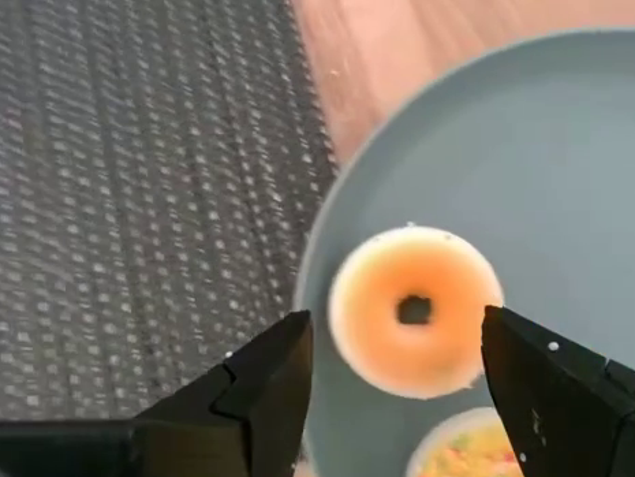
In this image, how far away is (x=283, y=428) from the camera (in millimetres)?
77

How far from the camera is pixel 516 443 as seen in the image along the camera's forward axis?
85 millimetres

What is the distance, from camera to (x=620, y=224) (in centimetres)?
13.8

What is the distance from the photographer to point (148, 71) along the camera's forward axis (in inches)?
6.62

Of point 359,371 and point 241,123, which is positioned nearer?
point 359,371

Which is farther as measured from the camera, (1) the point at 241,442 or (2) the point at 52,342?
(2) the point at 52,342

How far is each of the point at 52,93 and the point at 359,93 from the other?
0.372 feet

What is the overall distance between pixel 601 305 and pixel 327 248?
0.290 feet

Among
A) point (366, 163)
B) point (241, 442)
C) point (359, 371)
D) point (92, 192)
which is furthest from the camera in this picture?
point (92, 192)

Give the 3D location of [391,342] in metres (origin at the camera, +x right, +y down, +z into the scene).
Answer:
(0.021, 0.029, 0.123)

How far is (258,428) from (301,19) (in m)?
0.148

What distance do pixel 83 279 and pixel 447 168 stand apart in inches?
5.07

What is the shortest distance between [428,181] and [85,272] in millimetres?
120

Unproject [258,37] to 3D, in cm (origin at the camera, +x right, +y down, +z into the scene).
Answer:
(-2.1, -7.4, 16.6)

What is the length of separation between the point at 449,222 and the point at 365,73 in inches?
2.45

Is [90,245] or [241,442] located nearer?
[241,442]

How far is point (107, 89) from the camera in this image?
0.169m

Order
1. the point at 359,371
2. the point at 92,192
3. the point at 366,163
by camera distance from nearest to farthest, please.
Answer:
the point at 359,371 < the point at 366,163 < the point at 92,192

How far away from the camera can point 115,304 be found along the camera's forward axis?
0.503 ft

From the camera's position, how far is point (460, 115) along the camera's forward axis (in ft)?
0.484

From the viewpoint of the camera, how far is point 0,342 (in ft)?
0.510

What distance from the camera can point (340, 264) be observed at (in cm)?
13.9

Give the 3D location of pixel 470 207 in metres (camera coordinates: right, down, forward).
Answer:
(0.051, -0.010, 0.143)
